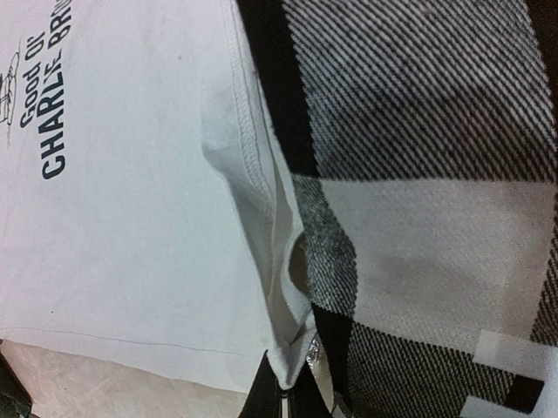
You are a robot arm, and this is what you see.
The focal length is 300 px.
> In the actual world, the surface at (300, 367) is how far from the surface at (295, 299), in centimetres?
That's roughly 4.8 cm.
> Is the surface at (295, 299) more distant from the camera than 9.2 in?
no
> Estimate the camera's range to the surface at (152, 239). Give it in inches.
The depth is 6.3 in.
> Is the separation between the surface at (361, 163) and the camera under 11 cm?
yes
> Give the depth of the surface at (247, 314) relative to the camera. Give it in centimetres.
It's 14.7 cm away.
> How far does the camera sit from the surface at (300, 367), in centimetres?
The surface at (300, 367) sits about 7.6 cm away.
